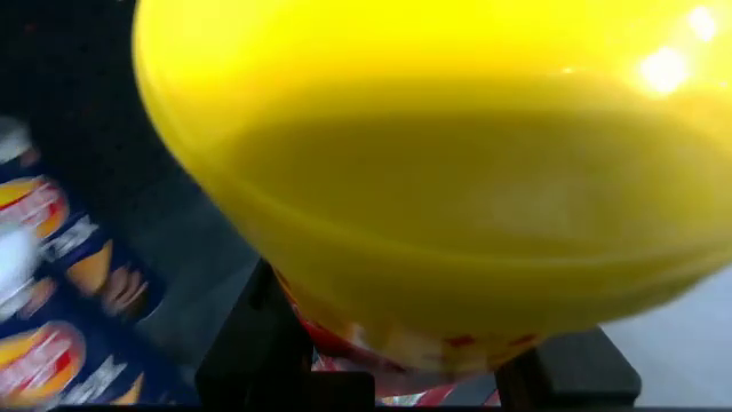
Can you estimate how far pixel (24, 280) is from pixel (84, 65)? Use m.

~0.305 m

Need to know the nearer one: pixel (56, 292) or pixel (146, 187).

pixel (56, 292)

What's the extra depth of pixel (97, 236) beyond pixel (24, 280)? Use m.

~0.149 m

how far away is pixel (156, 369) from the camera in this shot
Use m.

~0.241 m

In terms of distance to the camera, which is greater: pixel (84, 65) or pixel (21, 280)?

pixel (84, 65)

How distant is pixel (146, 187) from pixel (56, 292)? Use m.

~0.315 m

